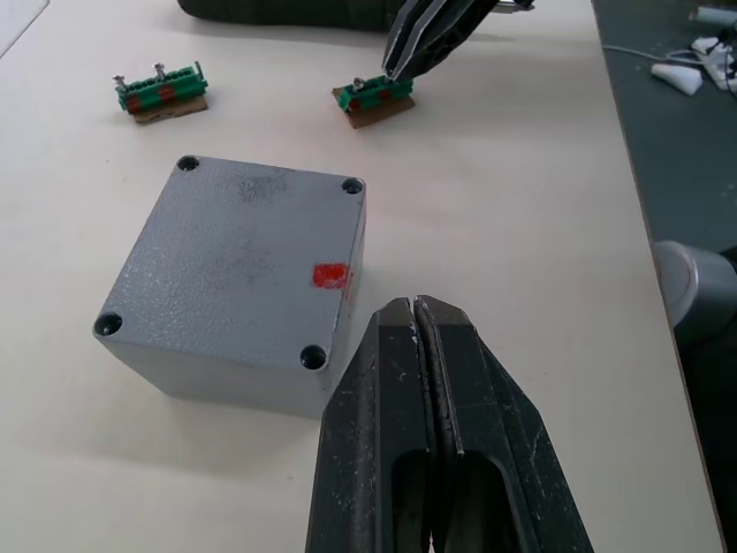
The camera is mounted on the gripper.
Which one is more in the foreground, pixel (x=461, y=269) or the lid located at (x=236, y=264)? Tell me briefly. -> It looks like the lid located at (x=236, y=264) is nearer.
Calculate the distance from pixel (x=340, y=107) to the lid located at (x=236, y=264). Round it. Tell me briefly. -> Approximately 16 cm.
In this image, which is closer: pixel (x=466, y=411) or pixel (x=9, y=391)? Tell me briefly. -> Pixel (x=466, y=411) sits closer.
